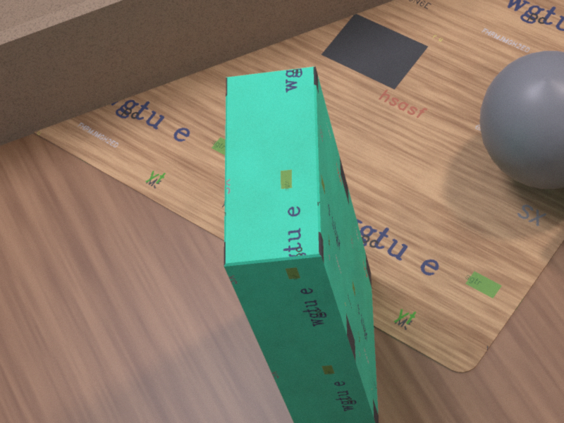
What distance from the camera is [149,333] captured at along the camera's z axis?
0.70 meters

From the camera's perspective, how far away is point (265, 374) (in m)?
0.68

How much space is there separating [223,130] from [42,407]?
176 millimetres

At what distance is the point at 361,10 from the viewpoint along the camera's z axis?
2.554ft

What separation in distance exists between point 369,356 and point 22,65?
24.4cm

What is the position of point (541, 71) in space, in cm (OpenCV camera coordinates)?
(12.1, -6.5, 65.6)

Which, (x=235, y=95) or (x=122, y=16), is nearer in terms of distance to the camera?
(x=235, y=95)

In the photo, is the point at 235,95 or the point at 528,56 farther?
the point at 528,56

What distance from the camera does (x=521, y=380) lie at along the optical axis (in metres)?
0.65

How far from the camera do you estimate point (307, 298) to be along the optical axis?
1.749ft

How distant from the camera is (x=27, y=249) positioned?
739 millimetres

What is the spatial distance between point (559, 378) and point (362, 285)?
0.10m

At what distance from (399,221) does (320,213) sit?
0.636ft

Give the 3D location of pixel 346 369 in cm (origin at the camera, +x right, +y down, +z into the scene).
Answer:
(2.7, 6.6, 58.6)

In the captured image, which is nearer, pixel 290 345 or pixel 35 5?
pixel 290 345

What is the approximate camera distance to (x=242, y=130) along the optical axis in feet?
1.77

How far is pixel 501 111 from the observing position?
66.0cm
